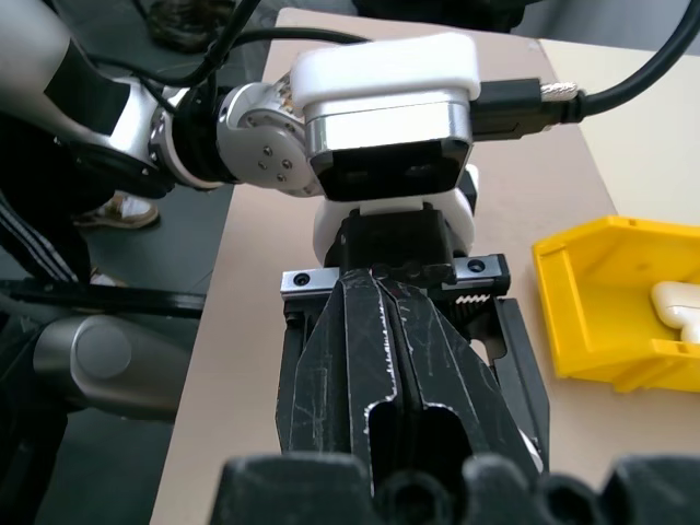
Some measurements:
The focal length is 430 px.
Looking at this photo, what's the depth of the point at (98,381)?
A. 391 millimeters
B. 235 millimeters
A.
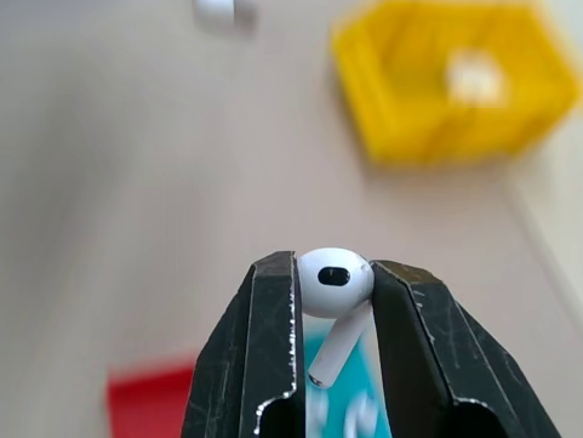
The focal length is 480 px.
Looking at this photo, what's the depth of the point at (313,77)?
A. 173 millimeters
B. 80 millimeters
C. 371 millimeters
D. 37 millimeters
C.
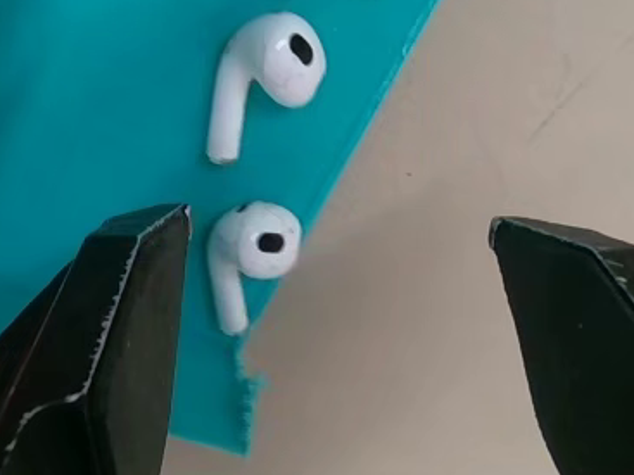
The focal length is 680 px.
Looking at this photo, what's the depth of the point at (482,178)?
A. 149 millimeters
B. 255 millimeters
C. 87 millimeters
A.
